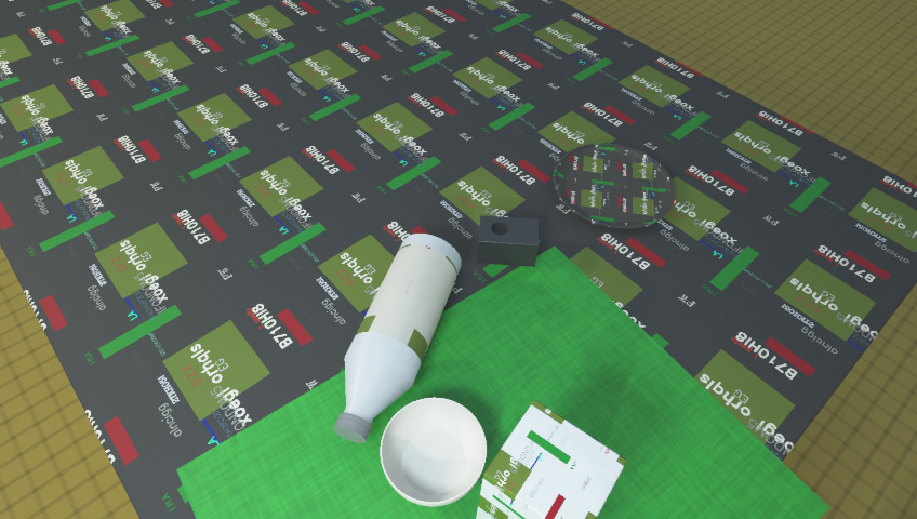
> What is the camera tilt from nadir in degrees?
around 38 deg
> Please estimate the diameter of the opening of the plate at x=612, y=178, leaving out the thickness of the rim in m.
around 0.146 m
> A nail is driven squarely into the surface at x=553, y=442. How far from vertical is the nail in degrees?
around 0 deg
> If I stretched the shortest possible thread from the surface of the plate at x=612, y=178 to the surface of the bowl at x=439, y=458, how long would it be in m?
around 0.291 m
